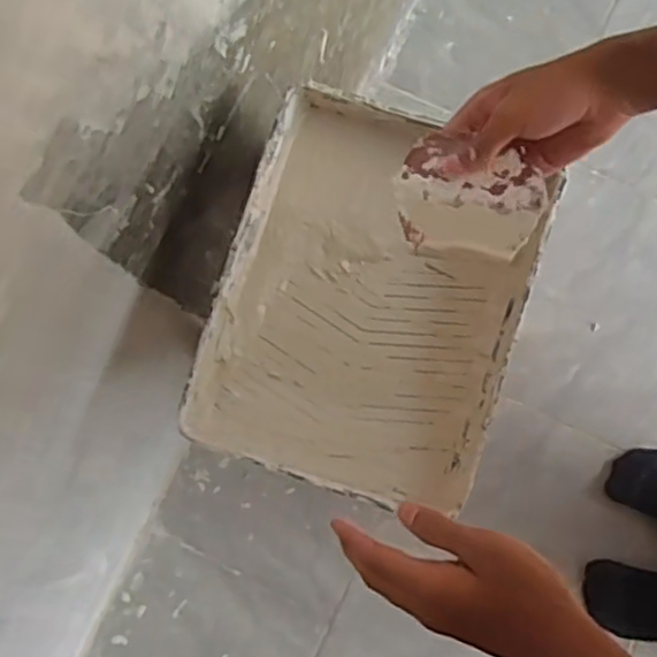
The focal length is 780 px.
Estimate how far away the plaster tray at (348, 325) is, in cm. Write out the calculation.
Edge pixels: (433, 121), (312, 483)
True size ≈ 36.3 cm
Size in the image = √((433 - 312)² + (483 - 121)²) = 382 px
Depth = focal length · true size / size in the image = 780 · 36.3 / 382 = 74.1 cm
